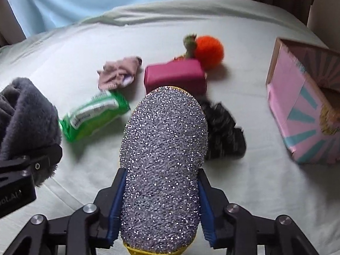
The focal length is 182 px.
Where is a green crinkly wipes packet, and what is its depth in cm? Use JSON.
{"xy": [94, 115], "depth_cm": 23.8}
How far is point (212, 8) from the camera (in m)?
0.500
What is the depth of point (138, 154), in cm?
10.7
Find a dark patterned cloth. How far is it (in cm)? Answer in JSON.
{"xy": [222, 130], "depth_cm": 20.0}
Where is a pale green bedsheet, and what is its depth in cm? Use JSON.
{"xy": [291, 206], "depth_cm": 15.6}
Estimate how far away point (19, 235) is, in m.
0.050
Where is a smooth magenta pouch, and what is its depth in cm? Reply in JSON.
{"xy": [174, 77], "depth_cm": 26.7}
